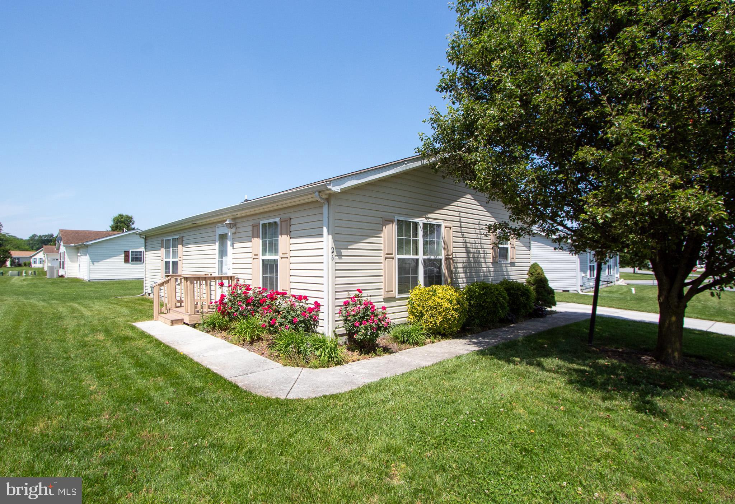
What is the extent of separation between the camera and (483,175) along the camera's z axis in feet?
18.4

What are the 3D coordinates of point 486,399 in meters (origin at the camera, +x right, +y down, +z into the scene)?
(1.43, 1.77, 4.12)

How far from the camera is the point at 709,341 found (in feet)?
25.2

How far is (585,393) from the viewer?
4.39m

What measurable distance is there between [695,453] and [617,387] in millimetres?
1634

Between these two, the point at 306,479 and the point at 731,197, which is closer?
the point at 306,479

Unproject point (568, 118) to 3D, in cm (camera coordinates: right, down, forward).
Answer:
(307, -204, 524)

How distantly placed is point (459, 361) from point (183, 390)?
161 inches

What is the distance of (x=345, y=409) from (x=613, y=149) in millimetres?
4615

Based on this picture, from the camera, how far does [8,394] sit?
3998mm

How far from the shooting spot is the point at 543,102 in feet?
16.5

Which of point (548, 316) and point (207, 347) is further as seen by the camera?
point (548, 316)

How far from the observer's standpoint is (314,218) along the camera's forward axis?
676cm

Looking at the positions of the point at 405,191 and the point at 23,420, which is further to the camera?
the point at 405,191

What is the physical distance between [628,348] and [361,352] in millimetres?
5312

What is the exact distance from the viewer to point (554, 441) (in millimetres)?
3205

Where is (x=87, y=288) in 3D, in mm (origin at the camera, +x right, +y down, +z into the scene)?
(-16652, 2144, 20406)

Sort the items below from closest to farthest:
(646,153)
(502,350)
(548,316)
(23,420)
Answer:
(23,420)
(646,153)
(502,350)
(548,316)

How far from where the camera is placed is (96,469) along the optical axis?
264cm

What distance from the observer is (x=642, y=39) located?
4469mm

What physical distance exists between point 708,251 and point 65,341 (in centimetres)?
1149

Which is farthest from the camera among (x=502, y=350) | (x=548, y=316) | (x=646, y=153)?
(x=548, y=316)

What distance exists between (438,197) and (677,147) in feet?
16.3
